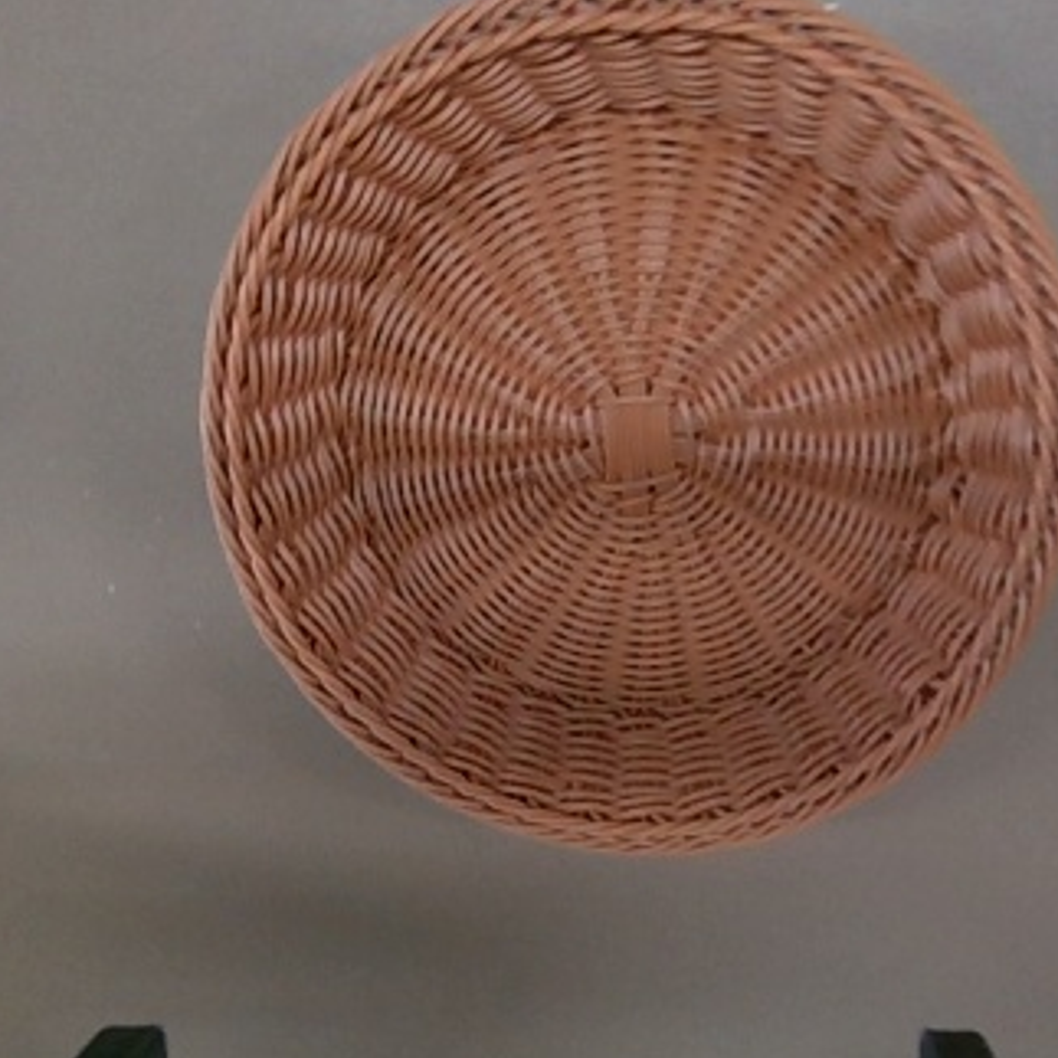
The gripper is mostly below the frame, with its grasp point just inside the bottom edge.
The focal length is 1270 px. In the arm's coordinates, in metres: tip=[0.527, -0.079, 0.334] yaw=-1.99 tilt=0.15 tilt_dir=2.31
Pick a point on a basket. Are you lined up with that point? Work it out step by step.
Basket: at (640, 443)
Spot straight below the gripper: (660, 523)
Offset right in the image ≈ -0.007 m
Offset up in the image ≈ 0.030 m
Image right, in the arm's axes = (cos(yaw), sin(yaw)) = (cos(-1.99), sin(-1.99)) = (-0.407, -0.913)
Image up, in the arm's axes = (-sin(yaw), cos(yaw)) = (0.913, -0.407)
Move = offset right × image right + offset up × image up = -0.007 × (-0.407, -0.913) + 0.030 × (0.913, -0.407) = (0.030, -0.006) m
Target = tip + move = (0.527, -0.079) + (0.030, -0.006) = (0.557, -0.085) m
Distance to move = √(0.030² + (-0.006)²) = 0.031 m
Lined up (within 0.02 m)? 0.031 ≥ 0.02, so no
